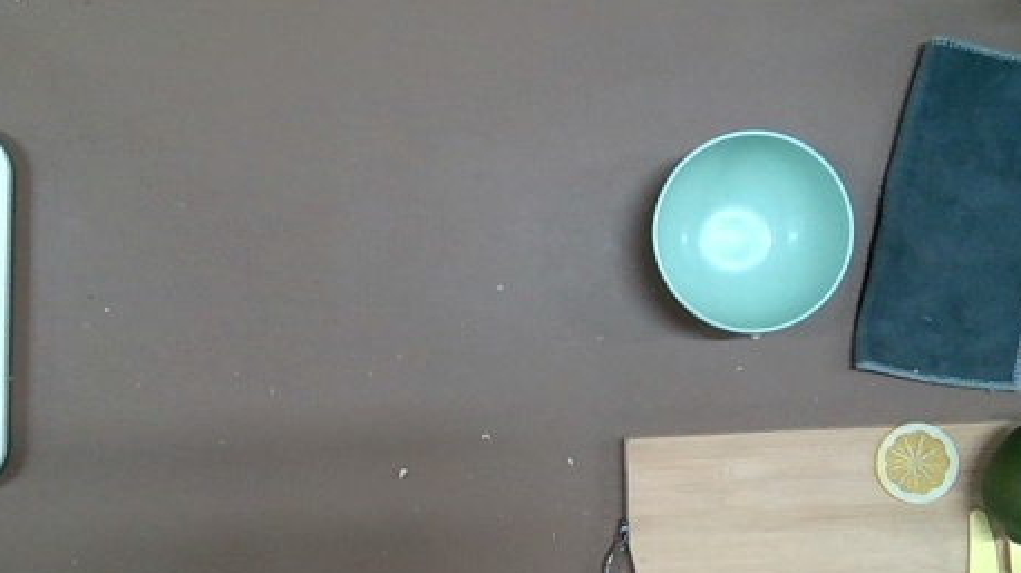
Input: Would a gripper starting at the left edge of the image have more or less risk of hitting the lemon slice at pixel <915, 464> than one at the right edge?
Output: Less
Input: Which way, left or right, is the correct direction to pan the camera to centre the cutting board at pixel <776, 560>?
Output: Right
